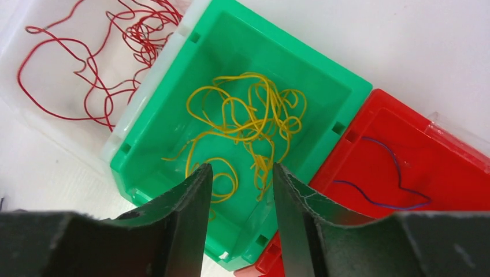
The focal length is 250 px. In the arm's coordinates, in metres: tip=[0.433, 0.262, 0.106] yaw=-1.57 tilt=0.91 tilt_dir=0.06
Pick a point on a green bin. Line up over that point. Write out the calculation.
Green bin: pixel (323, 86)
Going straight down, the gripper lands at: (249, 158)
Gap right in the picture ~ 0.056 m
Gap up in the picture ~ 0.054 m
Picture right, in the arm's axes = (cos(yaw), sin(yaw)) = (cos(-1.57), sin(-1.57)) = (0.001, -1.000)
Picture up, in the arm's axes = (-sin(yaw), cos(yaw)) = (1.000, 0.001)
Move = gap right * picture right + gap up * picture up = 0.056 * (0.001, -1.000) + 0.054 * (1.000, 0.001) = (0.054, -0.056) m
Goal = tip + move = (0.433, 0.262) + (0.054, -0.056) = (0.487, 0.206) m
Distance to move = sqrt(0.054**2 + (-0.056)**2) = 0.078 m
Lined up to begin with (within 0.02 m)? 0.078 >= 0.02, so no
